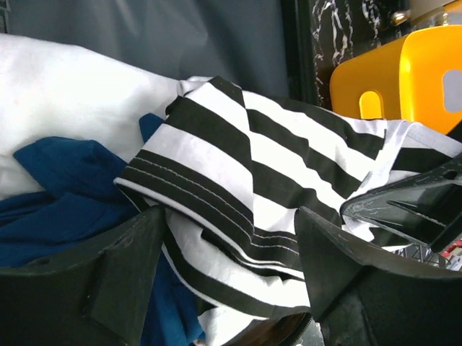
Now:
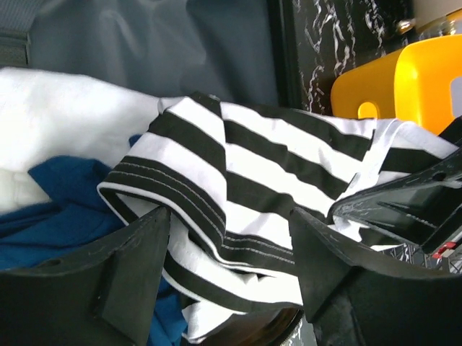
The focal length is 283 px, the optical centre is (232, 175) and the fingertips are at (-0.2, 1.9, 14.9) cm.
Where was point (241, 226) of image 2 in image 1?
[269, 222]
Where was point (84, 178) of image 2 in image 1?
[82, 162]
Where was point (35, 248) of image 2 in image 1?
[26, 244]
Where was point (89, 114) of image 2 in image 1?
[85, 90]
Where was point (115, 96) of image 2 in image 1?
[116, 71]
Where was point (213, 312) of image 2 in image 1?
[232, 318]
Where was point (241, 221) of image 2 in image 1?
[269, 217]
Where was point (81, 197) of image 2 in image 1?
[80, 185]
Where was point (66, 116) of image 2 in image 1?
[58, 91]
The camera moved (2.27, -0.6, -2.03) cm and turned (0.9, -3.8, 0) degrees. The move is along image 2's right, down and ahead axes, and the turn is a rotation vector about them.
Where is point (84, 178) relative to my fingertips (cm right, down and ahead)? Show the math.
Same point in image 1: (82, 162)
Lens distortion: small
With the camera's turn undone = (82, 162) rotated by (-0.9, 3.8, 0) degrees = (105, 167)
Disparity in x = 105 - 84 = 21 px
Pixels from centre = 105 - 232 = -127 px
Depth = (focal length · move right - pixels from centre · move ahead) / disparity = (283 · 2.27 - (-127) · (-2.03)) / 21 = (642.41 - 257.81) / 21 = 384.6 / 21 = 18.3 cm
Right of the camera = (x - centre x) · depth / focal length = (84 - 232) · 18.3 / 283 = -9.6 cm
Down from the camera = (y - centre y) · depth / focal length = (178 - 175) · 18.3 / 283 = 0.2 cm
From the fingertips = (right, down, depth) - fingertips = (-9.6, 0.2, 18.3) - (-0.2, 1.9, 14.9) = (-9.4, -1.7, 3.4) cm
Would closing now pinch that exact spot? no
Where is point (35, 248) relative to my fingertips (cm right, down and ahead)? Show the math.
Same point in image 1: (26, 244)
Lens distortion: small
With the camera's turn undone = (26, 244) rotated by (-0.9, 3.8, 0) degrees = (53, 246)
Disparity in x = 53 - 35 = 18 px
Pixels from centre = 53 - 232 = -179 px
Depth = (focal length · move right - pixels from centre · move ahead) / disparity = (283 · 2.27 - (-179) · (-2.03)) / 18 = (642.41 - 363.37) / 18 = 279.04 / 18 = 15.5 cm
Right of the camera ≈ -10.9 cm
Down from the camera ≈ 4.1 cm
From the fingertips = (right, down, depth) - fingertips = (-10.9, 4.1, 15.5) - (-0.2, 1.9, 14.9) = (-10.7, 2.2, 0.6) cm
Would closing now pinch that exact spot? no
